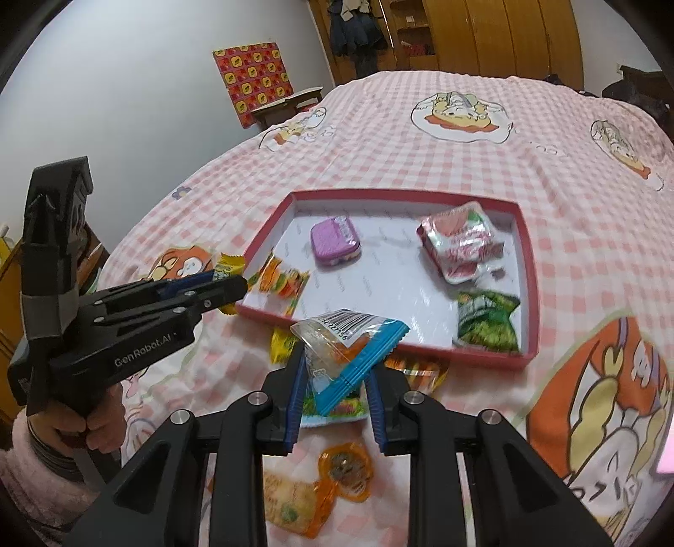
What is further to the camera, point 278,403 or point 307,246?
point 307,246

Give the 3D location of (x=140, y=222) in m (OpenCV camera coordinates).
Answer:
(-0.468, -0.144, 0.471)

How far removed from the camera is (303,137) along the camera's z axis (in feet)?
2.025

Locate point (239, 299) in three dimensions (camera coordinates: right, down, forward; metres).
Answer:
(-0.068, 0.011, 0.170)

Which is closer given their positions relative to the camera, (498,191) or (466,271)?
(466,271)

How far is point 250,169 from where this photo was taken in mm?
558

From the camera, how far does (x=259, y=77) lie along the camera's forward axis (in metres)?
1.724

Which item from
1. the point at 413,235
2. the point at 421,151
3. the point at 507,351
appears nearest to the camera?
the point at 507,351

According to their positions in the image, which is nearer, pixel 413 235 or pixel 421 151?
pixel 413 235

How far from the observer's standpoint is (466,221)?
216 millimetres

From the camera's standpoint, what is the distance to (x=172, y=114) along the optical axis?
4.044ft

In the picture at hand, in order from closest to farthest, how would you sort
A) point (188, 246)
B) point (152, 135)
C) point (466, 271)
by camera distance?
point (466, 271)
point (188, 246)
point (152, 135)

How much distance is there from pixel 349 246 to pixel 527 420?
0.224 meters

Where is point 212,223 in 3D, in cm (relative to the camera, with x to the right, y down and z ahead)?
(-21.8, -10.4, 40.9)

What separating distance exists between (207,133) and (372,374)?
6.865 feet

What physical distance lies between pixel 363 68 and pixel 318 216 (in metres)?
3.322

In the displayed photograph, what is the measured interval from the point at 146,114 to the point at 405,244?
1881 millimetres

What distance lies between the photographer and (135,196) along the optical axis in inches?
48.24

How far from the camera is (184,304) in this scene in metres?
0.125

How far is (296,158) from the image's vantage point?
1.737 feet

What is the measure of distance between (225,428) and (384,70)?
11.420 feet

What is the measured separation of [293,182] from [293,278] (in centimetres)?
24.3

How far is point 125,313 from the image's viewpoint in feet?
0.335
